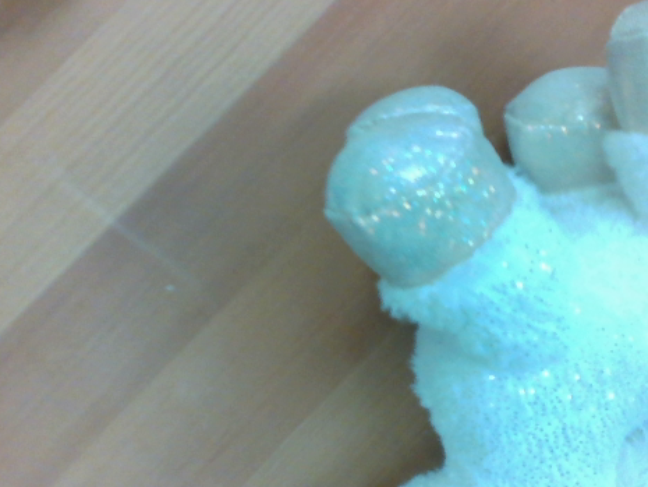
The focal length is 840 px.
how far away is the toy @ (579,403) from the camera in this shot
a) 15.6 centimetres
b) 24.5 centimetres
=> b)
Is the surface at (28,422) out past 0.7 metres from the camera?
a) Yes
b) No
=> b)
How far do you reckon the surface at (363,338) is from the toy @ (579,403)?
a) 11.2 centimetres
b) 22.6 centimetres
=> a)
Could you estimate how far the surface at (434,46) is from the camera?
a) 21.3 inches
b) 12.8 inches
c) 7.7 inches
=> b)
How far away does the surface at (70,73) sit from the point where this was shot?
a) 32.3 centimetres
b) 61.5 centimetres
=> a)
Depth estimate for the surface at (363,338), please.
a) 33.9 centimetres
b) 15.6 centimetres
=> a)
